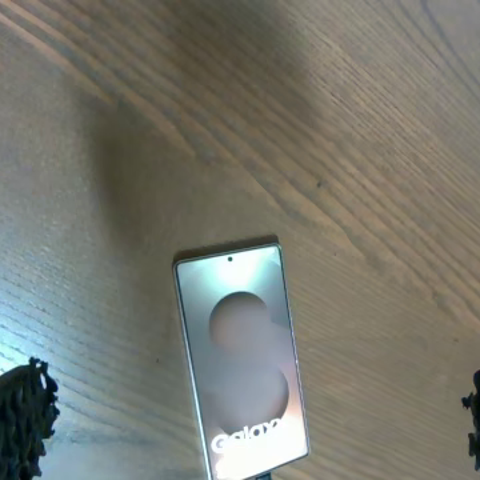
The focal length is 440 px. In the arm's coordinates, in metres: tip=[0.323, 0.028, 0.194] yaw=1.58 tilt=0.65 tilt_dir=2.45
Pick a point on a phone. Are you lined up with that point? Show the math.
Phone: pixel (232, 291)
Going straight down, the gripper lands at: (128, 299)
Offset right in the image: about 0.067 m
Offset up in the image: about 0.004 m
Image right, in the arm's axes = (cos(yaw), sin(yaw)) = (cos(1.58), sin(1.58)) = (-0.009, 1.000)
Image up, in the arm's axes = (-sin(yaw), cos(yaw)) = (-1.000, -0.009)
Move = offset right * image right + offset up * image up = 0.067 * (-0.009, 1.000) + 0.004 * (-1.000, -0.009) = (-0.005, 0.067) m
Target = tip + move = (0.323, 0.028) + (-0.005, 0.067) = (0.318, 0.095) m
Length of the move = sqrt((-0.005)^2 + 0.067^2) = 0.067 m
Lined up (within 0.02 m)? 0.067 >= 0.02, so no
